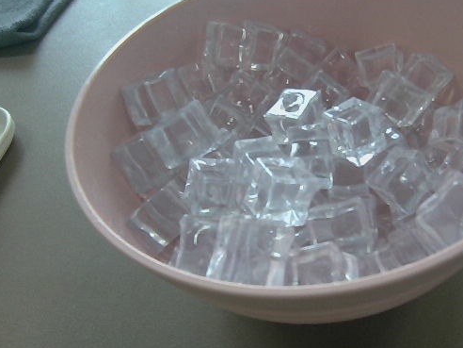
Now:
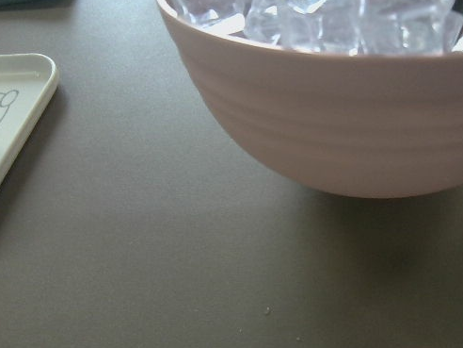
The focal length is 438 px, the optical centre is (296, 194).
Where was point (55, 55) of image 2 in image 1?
[13, 105]
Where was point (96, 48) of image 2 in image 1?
[55, 97]
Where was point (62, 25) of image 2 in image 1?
[23, 74]
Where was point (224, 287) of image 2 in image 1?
out of view
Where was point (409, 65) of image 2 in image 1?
moved
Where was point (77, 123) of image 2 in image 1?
[30, 176]
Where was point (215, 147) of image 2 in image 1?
hidden
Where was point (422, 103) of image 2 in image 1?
moved
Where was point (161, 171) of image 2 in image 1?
hidden
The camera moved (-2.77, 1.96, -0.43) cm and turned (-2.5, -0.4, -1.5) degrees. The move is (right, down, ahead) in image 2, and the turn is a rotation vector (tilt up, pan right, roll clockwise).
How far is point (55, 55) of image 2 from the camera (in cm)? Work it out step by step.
Same point in image 1: (13, 105)
Lens distortion: small
With the camera's turn undone = (13, 105) rotated by (2.5, 0.4, 1.5) degrees = (17, 78)
Parallax in x = 17 − 55 = -38 px
Pixels from centre = 17 − 296 = -279 px
Depth = (focal length × move right − pixels from centre × move ahead) / parallax = (438 × (-2.77) − (-279) × (-0.43)) / (-38) = (-1213.26 − 119.97) / (-38) = -1333.23 / (-38) = 35.1 cm
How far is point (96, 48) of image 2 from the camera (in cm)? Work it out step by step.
Same point in image 1: (55, 97)
Lens distortion: small
With the camera's turn undone = (55, 97) rotated by (2.5, 0.4, 1.5) degrees = (59, 71)
Parallax in x = 59 − 96 = -37 px
Pixels from centre = 59 − 296 = -237 px
Depth = (focal length × move right − pixels from centre × move ahead) / parallax = (438 × (-2.77) − (-237) × (-0.43)) / (-37) = (-1213.26 − 101.91) / (-37) = -1315.17 / (-37) = 35.5 cm
